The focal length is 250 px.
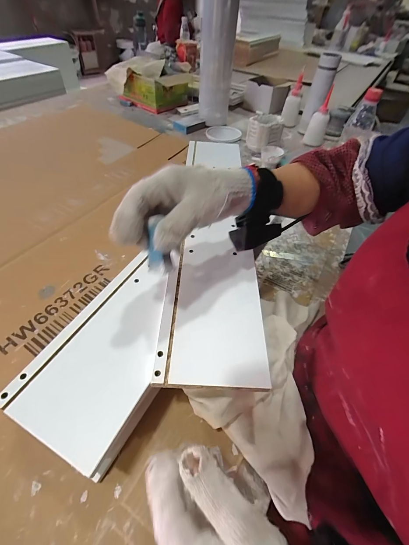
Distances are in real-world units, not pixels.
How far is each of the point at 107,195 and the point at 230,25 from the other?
643 millimetres

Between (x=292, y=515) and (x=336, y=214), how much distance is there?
0.334 metres

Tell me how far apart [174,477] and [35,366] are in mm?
175

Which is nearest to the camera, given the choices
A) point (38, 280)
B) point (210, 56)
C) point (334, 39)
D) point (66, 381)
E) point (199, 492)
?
point (199, 492)

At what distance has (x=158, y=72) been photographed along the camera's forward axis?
0.936 meters

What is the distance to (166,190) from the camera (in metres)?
0.227

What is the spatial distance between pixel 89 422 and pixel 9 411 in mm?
76

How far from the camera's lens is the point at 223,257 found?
356 mm

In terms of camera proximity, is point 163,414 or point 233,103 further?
point 233,103

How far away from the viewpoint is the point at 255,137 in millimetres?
767

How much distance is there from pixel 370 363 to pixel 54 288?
1.460 feet

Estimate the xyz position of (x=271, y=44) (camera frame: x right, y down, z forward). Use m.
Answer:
(0.483, -1.638, 1.782)

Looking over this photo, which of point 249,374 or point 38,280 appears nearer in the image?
point 249,374

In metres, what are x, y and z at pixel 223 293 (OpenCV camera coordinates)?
(0.024, 0.027, 0.316)

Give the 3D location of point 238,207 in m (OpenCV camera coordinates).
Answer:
(0.038, -0.073, 0.275)

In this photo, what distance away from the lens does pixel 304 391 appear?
298 mm

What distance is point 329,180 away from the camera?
300 mm

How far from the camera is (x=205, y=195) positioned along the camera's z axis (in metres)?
0.235

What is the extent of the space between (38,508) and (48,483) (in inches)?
0.76

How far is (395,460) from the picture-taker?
135 millimetres

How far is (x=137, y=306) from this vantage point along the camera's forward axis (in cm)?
31.2

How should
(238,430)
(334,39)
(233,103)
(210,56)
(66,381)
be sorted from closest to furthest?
(66,381)
(238,430)
(210,56)
(233,103)
(334,39)

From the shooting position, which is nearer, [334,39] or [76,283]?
[76,283]
